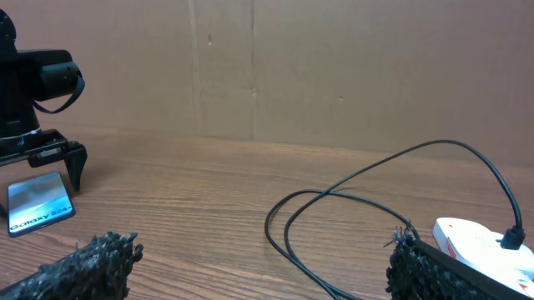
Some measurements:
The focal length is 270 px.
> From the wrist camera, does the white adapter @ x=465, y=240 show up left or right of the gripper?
right
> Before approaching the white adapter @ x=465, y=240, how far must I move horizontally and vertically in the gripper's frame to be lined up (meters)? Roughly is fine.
0.22 m to the right, 0.14 m down
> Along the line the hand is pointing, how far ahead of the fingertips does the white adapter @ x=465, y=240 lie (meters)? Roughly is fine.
0.15 m
